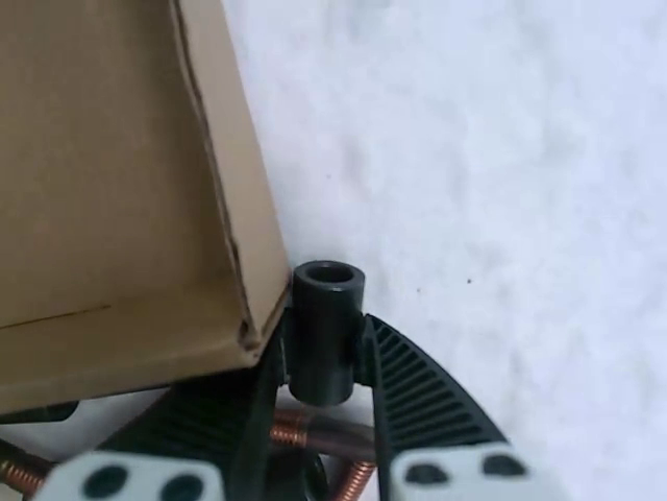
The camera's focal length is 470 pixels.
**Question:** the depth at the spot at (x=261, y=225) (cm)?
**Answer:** ~10.3 cm

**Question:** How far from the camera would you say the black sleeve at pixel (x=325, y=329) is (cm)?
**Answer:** ~11.4 cm

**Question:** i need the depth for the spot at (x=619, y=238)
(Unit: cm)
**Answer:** ~11.9 cm

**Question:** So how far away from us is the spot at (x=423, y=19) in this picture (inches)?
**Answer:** ~4.2 in

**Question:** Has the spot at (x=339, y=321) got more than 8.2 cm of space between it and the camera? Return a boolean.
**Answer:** true

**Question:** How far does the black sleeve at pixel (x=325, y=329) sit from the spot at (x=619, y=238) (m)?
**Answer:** ~0.077 m

